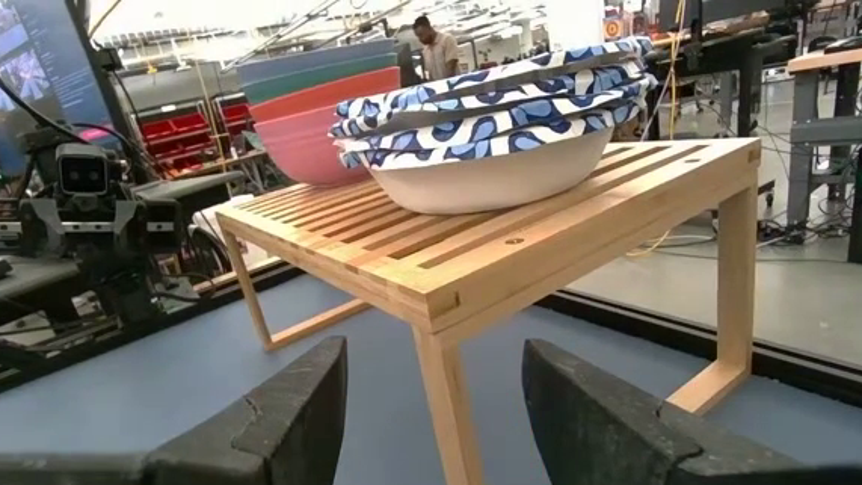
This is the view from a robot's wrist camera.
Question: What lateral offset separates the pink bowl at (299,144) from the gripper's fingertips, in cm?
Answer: 9.8 to the left

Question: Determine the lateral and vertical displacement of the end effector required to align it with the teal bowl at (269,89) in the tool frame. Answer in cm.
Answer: 12.2 to the left, then 5.9 up

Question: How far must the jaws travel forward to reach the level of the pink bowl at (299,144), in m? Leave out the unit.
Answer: 0.361

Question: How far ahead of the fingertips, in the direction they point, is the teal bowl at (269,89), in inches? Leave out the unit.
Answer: 14.2

